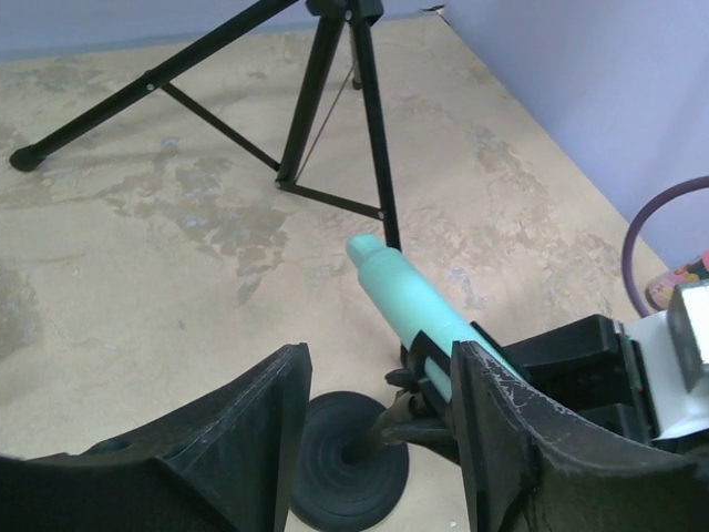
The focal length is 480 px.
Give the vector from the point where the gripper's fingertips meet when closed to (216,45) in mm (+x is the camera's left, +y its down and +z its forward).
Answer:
(110, -189, 218)

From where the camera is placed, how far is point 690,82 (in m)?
0.595

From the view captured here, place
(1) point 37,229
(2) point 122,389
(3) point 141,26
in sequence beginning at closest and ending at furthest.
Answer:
(2) point 122,389 → (1) point 37,229 → (3) point 141,26

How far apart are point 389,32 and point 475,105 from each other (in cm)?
18.1

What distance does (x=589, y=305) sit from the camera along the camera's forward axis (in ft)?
1.912

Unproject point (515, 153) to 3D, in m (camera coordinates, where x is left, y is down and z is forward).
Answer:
(-0.244, -0.170, 0.698)

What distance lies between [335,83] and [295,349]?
1.901 feet

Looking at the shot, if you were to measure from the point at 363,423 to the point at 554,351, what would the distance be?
218 mm

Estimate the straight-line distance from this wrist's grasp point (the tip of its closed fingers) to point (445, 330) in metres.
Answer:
0.086

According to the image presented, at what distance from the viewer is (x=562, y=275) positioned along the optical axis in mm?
596

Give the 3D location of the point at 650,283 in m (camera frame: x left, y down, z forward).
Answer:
(-0.416, 0.024, 0.624)

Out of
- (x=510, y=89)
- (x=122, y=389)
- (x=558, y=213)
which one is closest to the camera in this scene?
(x=122, y=389)

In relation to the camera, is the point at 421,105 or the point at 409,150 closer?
the point at 409,150

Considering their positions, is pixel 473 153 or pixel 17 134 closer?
pixel 17 134

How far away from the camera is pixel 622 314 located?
1.943ft

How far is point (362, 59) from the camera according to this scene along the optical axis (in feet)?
1.108

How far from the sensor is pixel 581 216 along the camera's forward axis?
26.39 inches

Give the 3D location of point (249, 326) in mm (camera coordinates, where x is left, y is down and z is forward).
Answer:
(93, 54, 441)

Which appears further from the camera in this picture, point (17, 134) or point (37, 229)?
point (17, 134)

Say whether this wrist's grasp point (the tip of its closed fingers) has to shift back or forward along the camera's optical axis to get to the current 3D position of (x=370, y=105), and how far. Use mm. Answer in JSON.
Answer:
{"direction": "forward", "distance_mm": 207}

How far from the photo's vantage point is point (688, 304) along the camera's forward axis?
0.617ft

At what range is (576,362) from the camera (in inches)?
9.07

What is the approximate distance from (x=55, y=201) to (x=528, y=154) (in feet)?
1.971

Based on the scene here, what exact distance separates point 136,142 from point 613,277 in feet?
1.985

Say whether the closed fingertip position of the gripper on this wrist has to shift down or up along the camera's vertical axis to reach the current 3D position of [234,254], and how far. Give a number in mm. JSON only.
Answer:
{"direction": "up", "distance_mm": 37}

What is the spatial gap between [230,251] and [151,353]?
11.9cm

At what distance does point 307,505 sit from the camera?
367 millimetres
